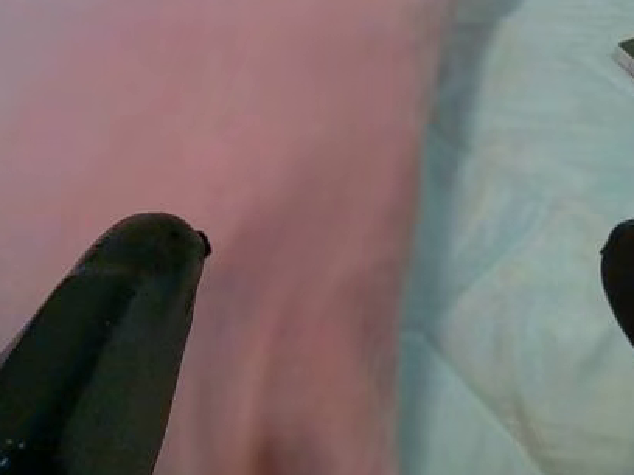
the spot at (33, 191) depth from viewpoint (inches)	6
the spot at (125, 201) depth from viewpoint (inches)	6
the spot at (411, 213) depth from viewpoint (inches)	8
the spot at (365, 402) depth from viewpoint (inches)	7
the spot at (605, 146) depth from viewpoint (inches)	13
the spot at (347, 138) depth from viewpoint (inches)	7
